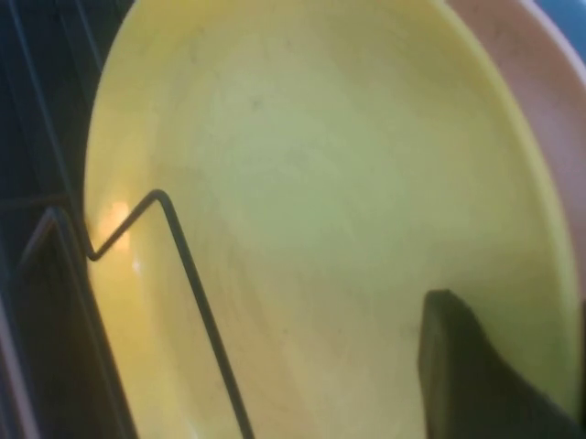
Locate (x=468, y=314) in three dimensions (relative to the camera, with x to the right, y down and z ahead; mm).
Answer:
(33, 16, 101)

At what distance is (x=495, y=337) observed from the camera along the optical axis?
116 millimetres

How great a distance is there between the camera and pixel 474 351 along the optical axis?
8.7cm

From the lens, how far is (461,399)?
0.239ft

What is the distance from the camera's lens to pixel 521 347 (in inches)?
4.43

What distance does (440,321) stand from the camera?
9.9cm

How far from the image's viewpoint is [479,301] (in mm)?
117

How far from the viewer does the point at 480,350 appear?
0.087m

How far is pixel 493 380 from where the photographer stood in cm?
7.8

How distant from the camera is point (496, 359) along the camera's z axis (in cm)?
8.5

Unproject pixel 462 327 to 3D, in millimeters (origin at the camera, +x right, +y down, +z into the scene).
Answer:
(30, 17, 95)

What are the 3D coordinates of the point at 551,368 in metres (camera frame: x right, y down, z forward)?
(0.052, 0.028, 0.109)
